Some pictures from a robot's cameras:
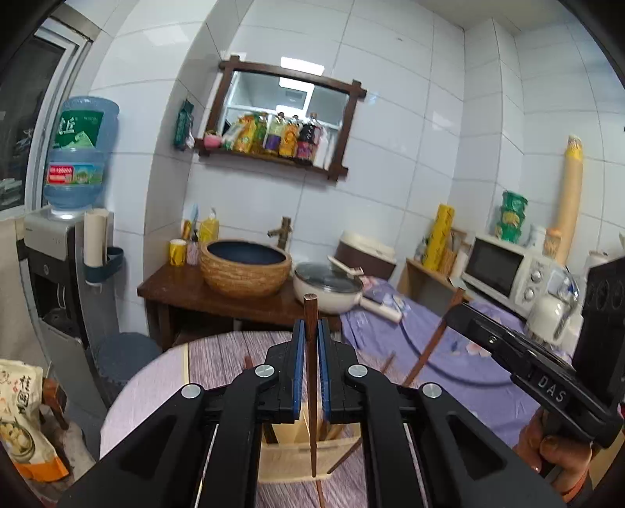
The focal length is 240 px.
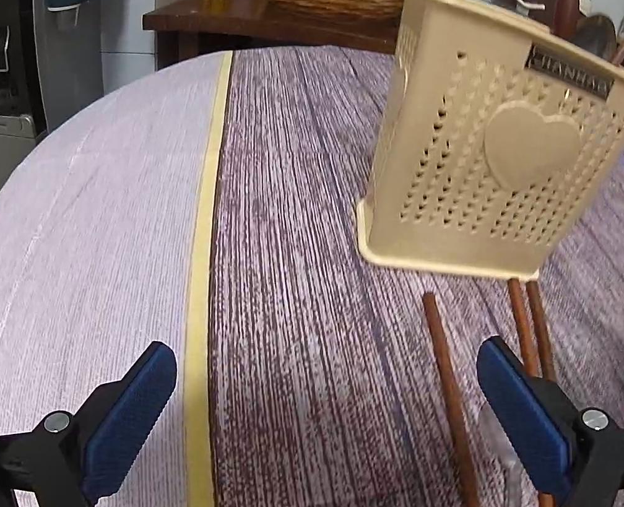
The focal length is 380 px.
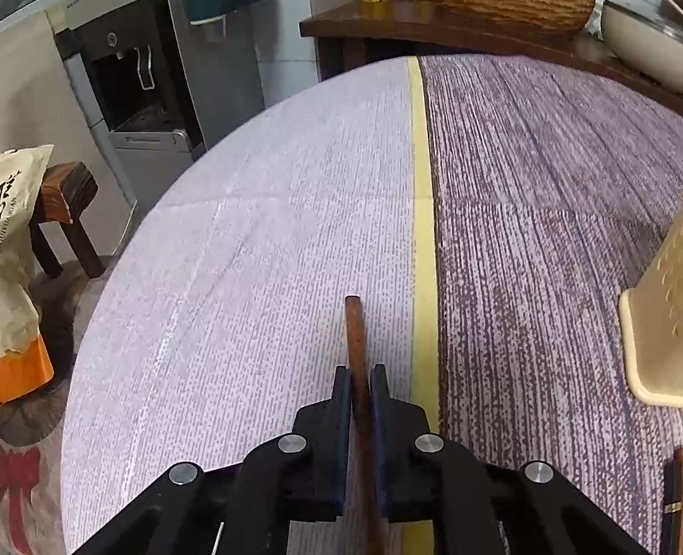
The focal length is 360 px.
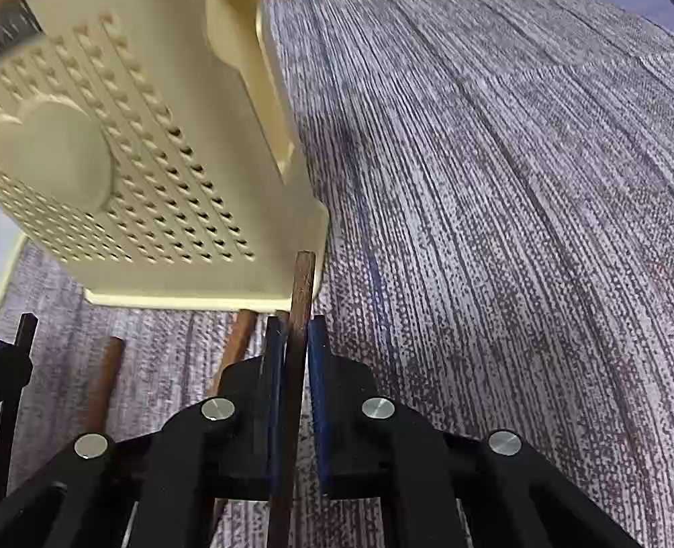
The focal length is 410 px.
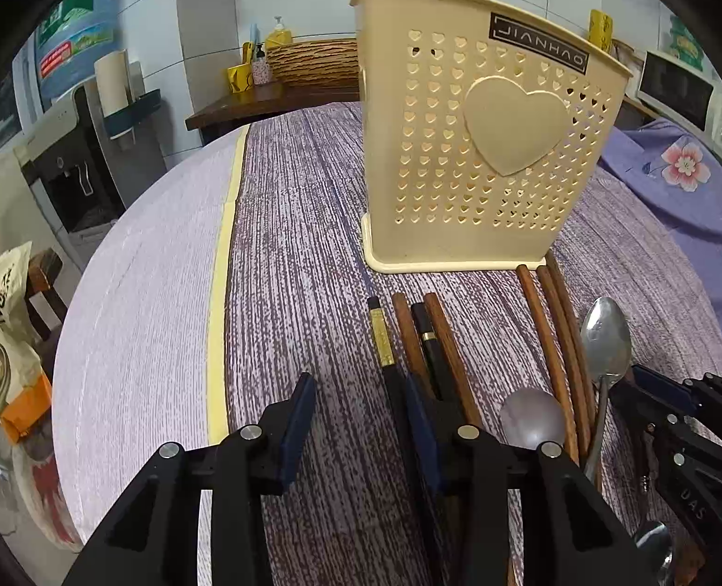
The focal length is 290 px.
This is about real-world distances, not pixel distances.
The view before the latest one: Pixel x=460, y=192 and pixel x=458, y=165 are 0.8 inches apart.
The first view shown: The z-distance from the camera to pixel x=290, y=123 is 38.8 inches.
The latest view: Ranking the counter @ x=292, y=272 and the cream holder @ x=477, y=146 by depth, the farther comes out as the counter.
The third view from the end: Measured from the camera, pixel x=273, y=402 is 5.2 inches away.
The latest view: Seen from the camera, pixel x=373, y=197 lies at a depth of 5.4 inches.
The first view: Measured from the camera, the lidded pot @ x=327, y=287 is 33.7 inches away.
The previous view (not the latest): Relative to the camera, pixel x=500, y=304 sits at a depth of 6.2 inches.
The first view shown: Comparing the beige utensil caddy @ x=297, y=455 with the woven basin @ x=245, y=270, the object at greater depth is the woven basin.
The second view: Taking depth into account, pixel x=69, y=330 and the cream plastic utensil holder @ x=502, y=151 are 9.3 inches apart.
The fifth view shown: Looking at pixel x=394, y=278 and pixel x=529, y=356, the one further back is pixel x=394, y=278.
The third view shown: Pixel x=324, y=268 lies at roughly 6.6 inches from the camera.
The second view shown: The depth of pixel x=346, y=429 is 6.2 inches.
